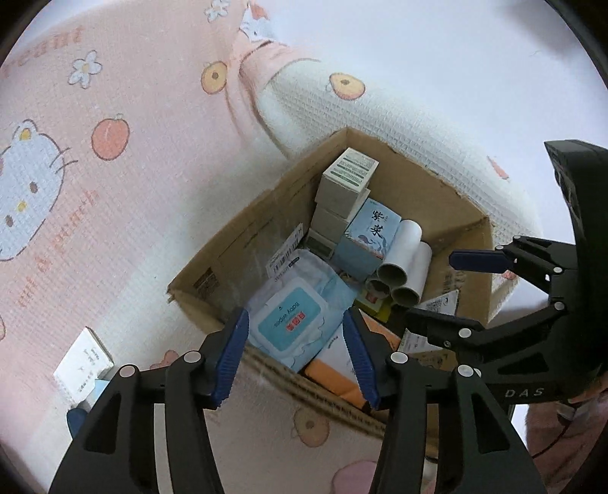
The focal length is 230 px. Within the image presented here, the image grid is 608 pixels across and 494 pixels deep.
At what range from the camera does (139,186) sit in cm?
29.3

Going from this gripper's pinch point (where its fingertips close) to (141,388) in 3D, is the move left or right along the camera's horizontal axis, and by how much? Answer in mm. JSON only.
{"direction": "left", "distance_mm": 58}

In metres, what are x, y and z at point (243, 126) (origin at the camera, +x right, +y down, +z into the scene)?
(-0.107, -0.224, 0.377)

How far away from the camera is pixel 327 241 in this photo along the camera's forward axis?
31.4 cm

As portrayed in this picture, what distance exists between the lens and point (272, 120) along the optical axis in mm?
347

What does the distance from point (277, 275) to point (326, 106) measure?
0.828ft

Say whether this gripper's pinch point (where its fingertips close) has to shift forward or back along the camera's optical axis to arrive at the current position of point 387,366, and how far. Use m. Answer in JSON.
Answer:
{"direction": "back", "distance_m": 0.057}

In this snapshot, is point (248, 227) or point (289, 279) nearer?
point (248, 227)

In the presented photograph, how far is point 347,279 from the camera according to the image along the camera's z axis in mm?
331

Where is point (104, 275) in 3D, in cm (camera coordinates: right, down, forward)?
(-30.4, 4.0, 26.6)

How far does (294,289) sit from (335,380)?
0.126 meters

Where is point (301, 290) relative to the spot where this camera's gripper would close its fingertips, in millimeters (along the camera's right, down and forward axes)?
(0, 18, 171)

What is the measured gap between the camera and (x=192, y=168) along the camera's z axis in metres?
0.361

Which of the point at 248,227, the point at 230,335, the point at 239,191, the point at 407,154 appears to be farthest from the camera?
the point at 239,191

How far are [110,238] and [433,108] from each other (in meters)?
0.514

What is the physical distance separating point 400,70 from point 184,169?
393 mm

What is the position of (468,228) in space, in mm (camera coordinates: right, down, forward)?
(233, -30, 268)

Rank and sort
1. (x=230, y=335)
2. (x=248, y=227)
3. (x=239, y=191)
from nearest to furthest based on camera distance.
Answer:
(x=230, y=335), (x=248, y=227), (x=239, y=191)

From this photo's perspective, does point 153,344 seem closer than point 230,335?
No

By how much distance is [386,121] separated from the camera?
272 millimetres

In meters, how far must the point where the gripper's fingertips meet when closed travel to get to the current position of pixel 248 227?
0.103

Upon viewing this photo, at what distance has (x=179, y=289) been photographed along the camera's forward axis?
153mm

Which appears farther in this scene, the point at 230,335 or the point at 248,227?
the point at 248,227

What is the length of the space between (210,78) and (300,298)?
1.264 feet

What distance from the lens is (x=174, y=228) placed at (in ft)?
1.157

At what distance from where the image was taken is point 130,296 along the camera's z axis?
29.0 centimetres

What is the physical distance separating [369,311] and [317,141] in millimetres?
270
